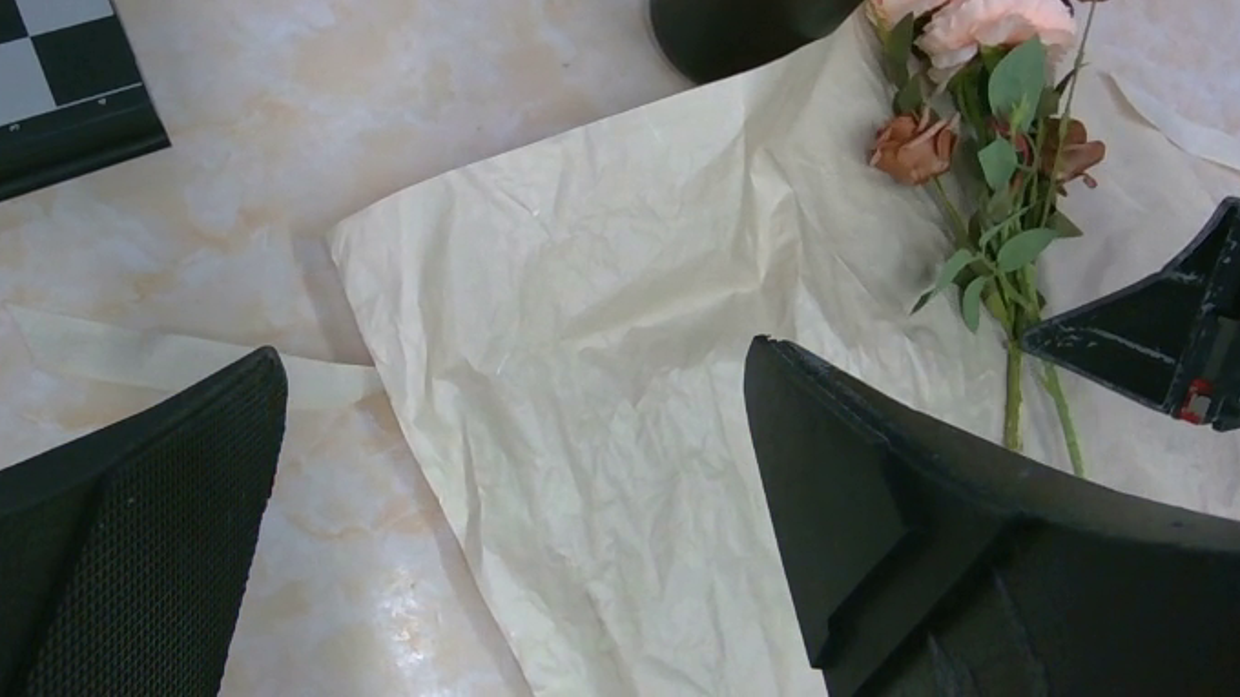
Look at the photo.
Q: If a level laser beam moves downward across the image from its top, which of the bouquet or the brown rose @ (912, 148) does it cross first? Answer in JSON.
A: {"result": "the bouquet"}
Q: Should the operator aim the camera further right or left to frame the brown rose @ (912, 148) in the middle? Answer in JSON.
A: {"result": "right"}
